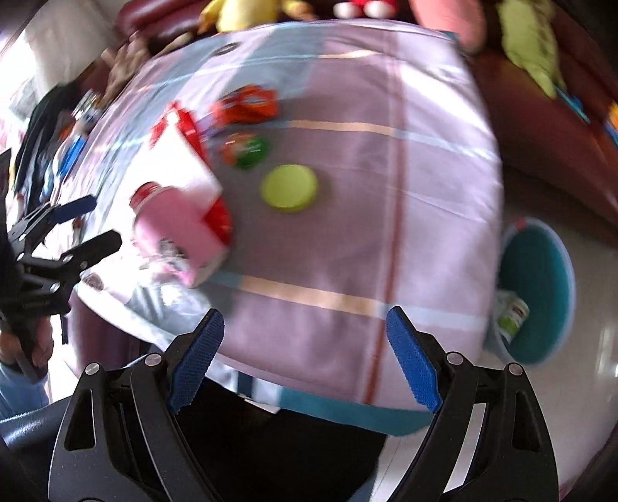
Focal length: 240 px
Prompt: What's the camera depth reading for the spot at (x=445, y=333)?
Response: Seen from the camera, the spot at (x=445, y=333) lies at a depth of 18.1 centimeters.

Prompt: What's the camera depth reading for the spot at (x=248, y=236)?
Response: Seen from the camera, the spot at (x=248, y=236) lies at a depth of 24.2 centimeters.

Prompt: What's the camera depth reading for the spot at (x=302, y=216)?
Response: Seen from the camera, the spot at (x=302, y=216) lies at a depth of 23.8 centimeters.

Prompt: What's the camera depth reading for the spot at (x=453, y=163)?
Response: Seen from the camera, the spot at (x=453, y=163) lies at a depth of 22.7 centimeters.

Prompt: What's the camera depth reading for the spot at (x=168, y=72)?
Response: Seen from the camera, the spot at (x=168, y=72) lies at a depth of 43.6 centimeters.

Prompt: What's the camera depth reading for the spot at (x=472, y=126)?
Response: Seen from the camera, the spot at (x=472, y=126) lies at a depth of 22.7 centimeters.

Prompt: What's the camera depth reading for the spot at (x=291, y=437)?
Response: The spot at (x=291, y=437) sits 22.9 centimeters from the camera.

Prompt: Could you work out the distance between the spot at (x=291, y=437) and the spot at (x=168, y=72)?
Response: The distance of the spot at (x=291, y=437) from the spot at (x=168, y=72) is about 83.7 centimeters.

